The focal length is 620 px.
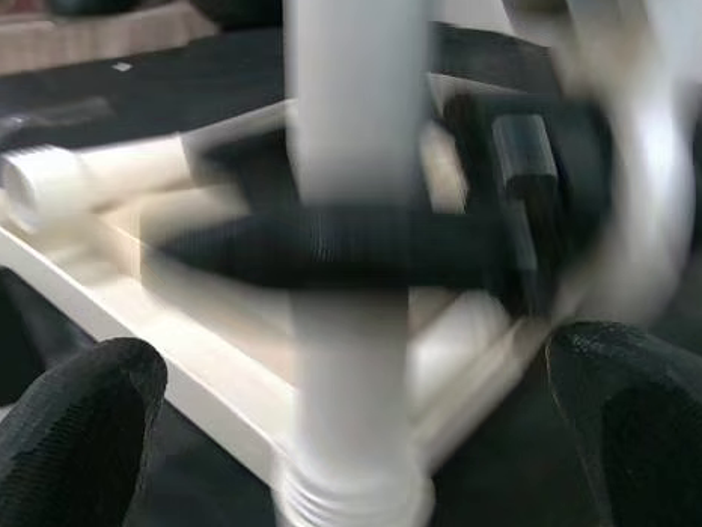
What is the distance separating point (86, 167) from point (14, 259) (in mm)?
78

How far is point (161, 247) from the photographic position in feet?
0.423

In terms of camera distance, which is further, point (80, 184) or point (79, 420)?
point (80, 184)

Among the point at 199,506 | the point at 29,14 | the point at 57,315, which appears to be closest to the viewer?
the point at 199,506

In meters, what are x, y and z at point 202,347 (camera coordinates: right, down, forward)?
(-0.077, 0.044, 0.318)

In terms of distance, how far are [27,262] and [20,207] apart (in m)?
0.041

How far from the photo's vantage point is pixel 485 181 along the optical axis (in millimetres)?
147

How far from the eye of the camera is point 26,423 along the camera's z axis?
67mm

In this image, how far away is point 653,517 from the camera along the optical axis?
0.076 m

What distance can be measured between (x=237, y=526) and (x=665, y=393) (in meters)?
0.208

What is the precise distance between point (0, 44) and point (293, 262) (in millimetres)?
1166

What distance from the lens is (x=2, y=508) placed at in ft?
0.190

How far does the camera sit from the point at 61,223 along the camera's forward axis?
399mm

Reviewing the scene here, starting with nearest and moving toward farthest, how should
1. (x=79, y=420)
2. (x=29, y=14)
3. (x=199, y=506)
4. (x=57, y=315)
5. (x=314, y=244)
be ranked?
1. (x=79, y=420)
2. (x=314, y=244)
3. (x=199, y=506)
4. (x=57, y=315)
5. (x=29, y=14)

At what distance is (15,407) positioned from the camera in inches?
2.83

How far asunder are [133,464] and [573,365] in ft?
0.214

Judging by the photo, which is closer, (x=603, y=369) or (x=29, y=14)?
(x=603, y=369)

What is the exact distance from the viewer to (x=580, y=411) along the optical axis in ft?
0.300

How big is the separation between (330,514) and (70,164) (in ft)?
1.014

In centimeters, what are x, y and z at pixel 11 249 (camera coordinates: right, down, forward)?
(-22.6, -1.0, 39.7)

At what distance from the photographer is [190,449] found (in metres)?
0.275

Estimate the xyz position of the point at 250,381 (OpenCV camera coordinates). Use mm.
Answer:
(-48, 58, 295)

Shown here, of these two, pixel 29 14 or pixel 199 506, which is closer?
pixel 199 506
